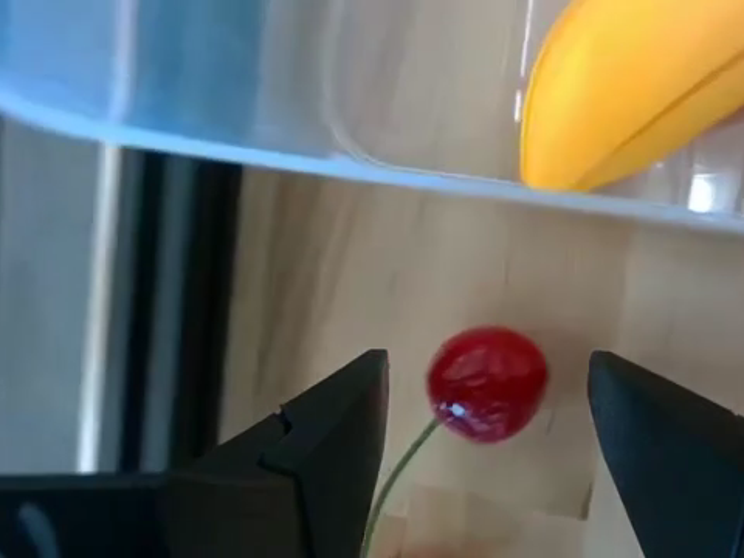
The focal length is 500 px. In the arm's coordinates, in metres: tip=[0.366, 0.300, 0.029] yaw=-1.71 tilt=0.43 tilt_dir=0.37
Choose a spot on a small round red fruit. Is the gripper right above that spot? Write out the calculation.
Small round red fruit: pixel (485, 382)
Spot straight below the gripper: (490, 372)
Gap right in the image ≈ 0.000 m
Gap up in the image ≈ -0.001 m
Image right, in the arm's axes = (cos(yaw), sin(yaw)) = (cos(-1.71), sin(-1.71)) = (-0.139, -0.990)
Image up, in the arm's axes = (-sin(yaw), cos(yaw)) = (0.990, -0.139)
Move = gap right × image right + gap up × image up = 0.000 × (-0.139, -0.990) + (-0.001) × (0.990, -0.139) = (-0.001, 0.000) m
Target = tip + move = (0.366, 0.300) + (-0.001, 0.000) = (0.365, 0.300) m
Length of the move = √((-0.001)² + 0.000²) = 0.001 m
Lined up (within 0.02 m)? 0.001 < 0.02, so yes
